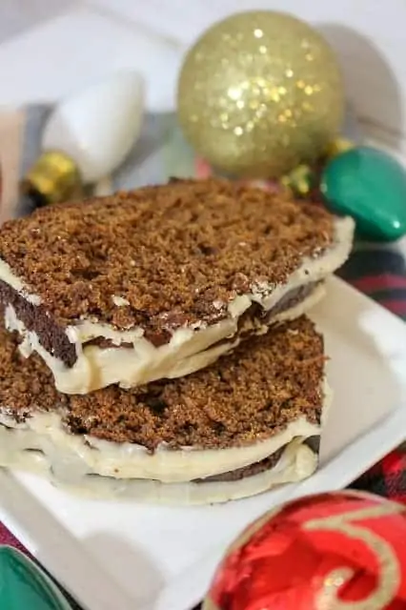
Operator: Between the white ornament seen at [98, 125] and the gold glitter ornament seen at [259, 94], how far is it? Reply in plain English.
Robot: Going straight from the gold glitter ornament seen at [259, 94] to the white ornament seen at [98, 125] covers 0.065 meters.
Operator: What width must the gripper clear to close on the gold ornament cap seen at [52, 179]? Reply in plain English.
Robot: A grasp on the gold ornament cap seen at [52, 179] requires a jaw opening of about 0.019 meters.
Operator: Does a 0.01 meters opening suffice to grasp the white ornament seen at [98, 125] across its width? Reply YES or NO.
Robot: NO.
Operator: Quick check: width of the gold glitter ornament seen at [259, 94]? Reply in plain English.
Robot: The span of the gold glitter ornament seen at [259, 94] from edge to edge is 0.060 meters.
